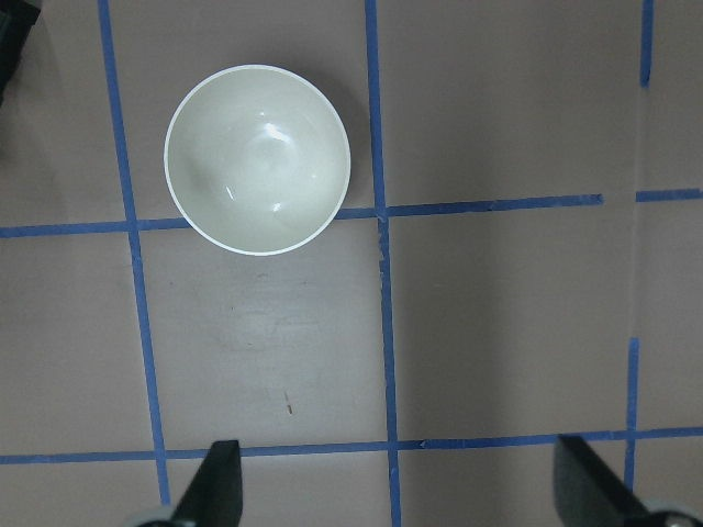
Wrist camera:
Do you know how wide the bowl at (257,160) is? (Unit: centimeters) Approx. 14.9 cm
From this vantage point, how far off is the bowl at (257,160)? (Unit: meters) Approx. 0.475 m
